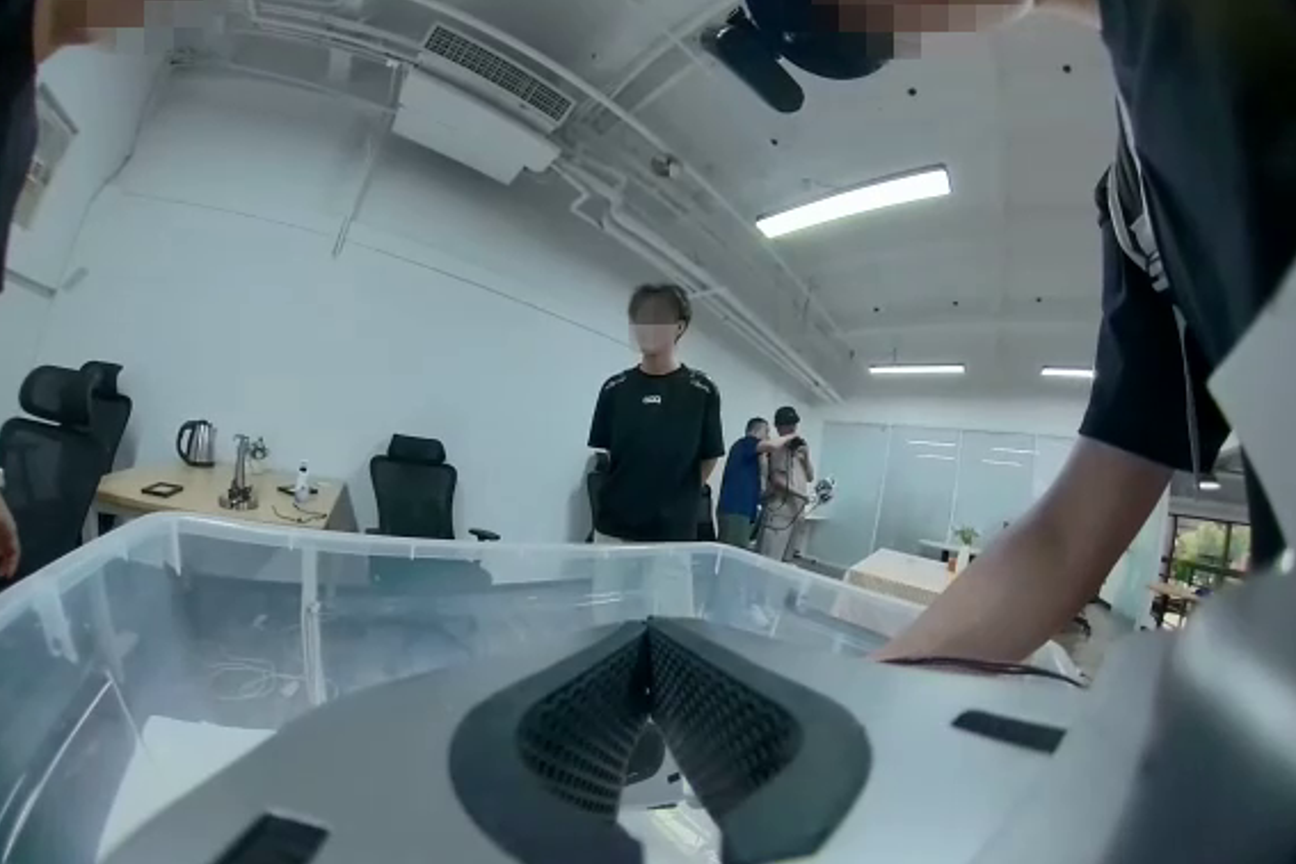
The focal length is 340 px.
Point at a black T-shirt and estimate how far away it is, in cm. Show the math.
Pixel: (652, 446)
Edges: (609, 453), (721, 453)
Span in pixels = 721 − 609 = 112 px
Real span ≈ 43.0 cm
Depth = focal length × real span / span in pixels = 340 × 43.0 / 112 = 130.5 cm
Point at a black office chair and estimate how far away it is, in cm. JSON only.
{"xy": [408, 485], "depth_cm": 178.1}
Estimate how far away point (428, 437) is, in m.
2.02
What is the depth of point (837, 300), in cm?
433.2
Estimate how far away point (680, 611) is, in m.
0.48
